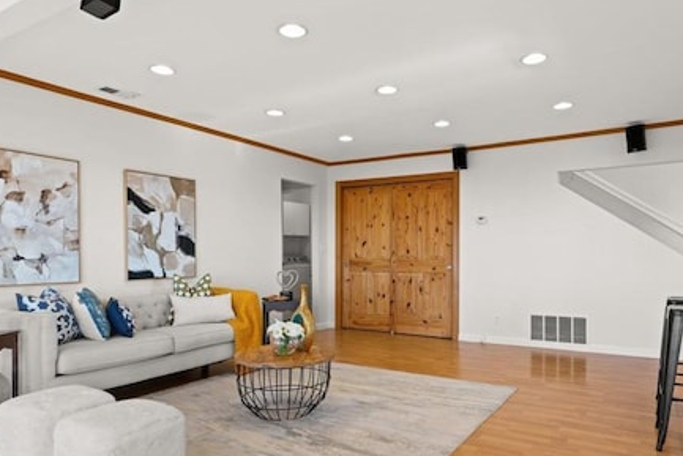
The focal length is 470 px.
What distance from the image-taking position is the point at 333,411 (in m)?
3.33

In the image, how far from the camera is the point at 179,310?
14.4 feet

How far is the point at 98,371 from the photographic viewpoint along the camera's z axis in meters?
3.44

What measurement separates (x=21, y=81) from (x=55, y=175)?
29.9 inches

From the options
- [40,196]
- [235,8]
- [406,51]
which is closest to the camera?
[235,8]

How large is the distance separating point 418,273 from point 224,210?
9.03 feet

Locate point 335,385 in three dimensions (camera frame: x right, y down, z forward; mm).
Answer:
(-49, 1363, 3979)

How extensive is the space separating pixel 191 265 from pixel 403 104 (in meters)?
2.78

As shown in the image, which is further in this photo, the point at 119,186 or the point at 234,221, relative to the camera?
the point at 234,221

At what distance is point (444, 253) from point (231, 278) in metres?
2.82

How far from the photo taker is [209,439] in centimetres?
285

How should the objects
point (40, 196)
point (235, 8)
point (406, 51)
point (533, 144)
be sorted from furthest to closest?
point (533, 144), point (40, 196), point (406, 51), point (235, 8)

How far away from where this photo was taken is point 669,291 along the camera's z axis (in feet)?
15.8

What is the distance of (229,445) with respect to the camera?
2748 millimetres

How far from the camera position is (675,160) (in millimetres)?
4825

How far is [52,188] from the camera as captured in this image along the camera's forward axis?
4.08 metres

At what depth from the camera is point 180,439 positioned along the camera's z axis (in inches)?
81.6

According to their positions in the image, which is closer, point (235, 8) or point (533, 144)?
point (235, 8)

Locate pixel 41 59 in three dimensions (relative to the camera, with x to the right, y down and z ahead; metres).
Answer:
(-2.12, -1.19, 3.53)

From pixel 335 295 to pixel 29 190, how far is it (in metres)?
4.26

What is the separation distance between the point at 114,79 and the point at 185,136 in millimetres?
1306

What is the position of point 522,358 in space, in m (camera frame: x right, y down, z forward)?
(1.98, 1.43, 4.93)

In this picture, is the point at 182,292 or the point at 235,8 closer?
the point at 235,8
